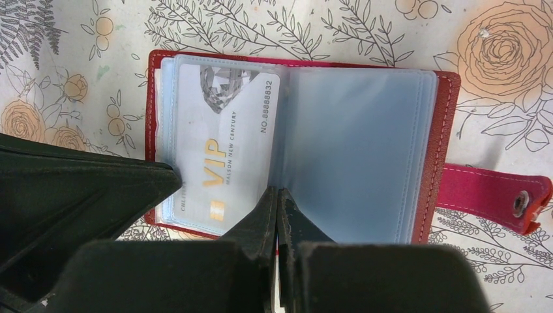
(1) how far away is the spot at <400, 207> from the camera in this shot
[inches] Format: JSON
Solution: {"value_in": 5.0}
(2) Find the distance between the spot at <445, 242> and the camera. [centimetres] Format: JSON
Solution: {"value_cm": 13.7}
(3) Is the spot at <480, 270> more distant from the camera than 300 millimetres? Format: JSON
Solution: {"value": false}
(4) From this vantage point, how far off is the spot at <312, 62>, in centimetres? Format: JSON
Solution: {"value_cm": 14.2}
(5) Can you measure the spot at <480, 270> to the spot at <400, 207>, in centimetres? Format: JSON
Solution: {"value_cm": 5.5}
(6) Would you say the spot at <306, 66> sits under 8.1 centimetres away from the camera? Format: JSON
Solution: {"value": false}
